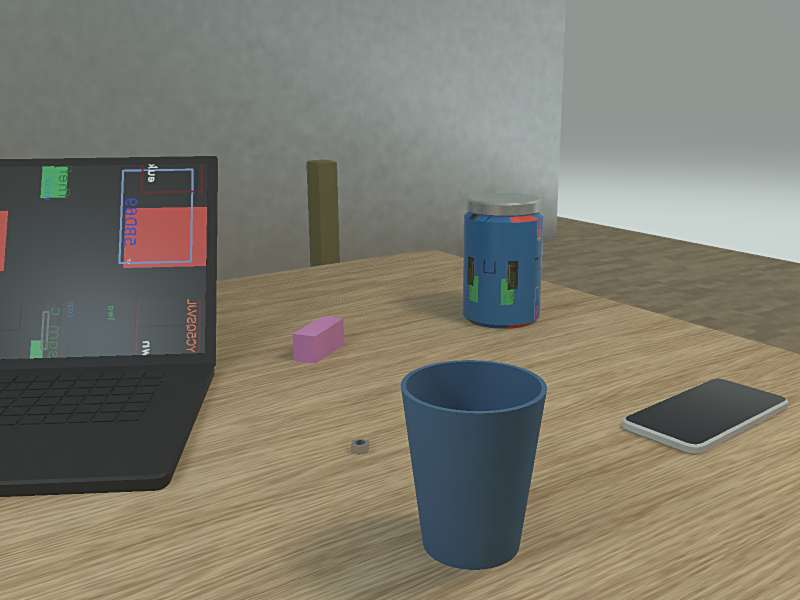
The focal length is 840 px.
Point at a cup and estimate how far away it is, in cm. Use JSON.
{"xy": [472, 457], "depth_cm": 45.3}
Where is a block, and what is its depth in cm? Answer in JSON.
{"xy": [318, 339], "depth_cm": 82.2}
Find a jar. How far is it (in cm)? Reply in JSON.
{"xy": [502, 260], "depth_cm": 90.0}
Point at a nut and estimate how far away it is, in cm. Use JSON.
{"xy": [360, 446], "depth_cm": 62.5}
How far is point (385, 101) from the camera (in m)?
4.633
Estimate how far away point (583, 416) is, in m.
0.692
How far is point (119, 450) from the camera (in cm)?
61.0
